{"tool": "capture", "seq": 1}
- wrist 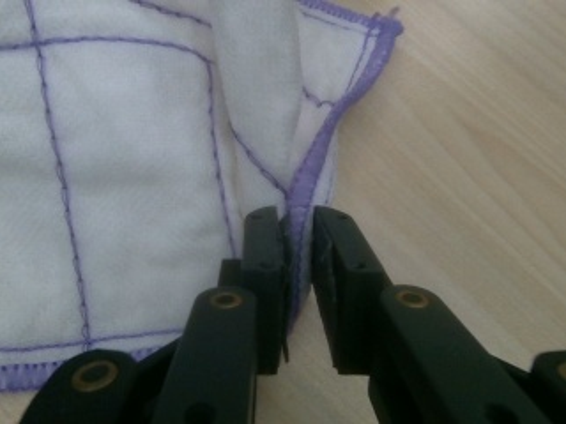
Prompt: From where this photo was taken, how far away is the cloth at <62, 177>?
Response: About 0.102 m.

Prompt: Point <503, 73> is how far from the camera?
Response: About 0.158 m.

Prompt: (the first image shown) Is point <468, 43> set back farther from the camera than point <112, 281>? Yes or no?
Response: Yes.

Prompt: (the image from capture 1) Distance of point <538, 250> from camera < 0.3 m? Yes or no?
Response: Yes.

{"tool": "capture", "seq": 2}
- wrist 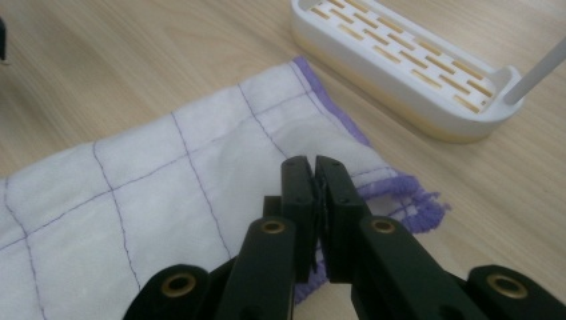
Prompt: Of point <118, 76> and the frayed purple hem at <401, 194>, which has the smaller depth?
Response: The frayed purple hem at <401, 194>.

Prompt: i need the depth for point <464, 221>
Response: About 0.161 m.

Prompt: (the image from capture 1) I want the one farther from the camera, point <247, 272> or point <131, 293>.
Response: Point <131, 293>.

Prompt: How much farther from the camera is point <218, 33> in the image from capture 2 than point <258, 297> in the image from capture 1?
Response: 0.150 m.

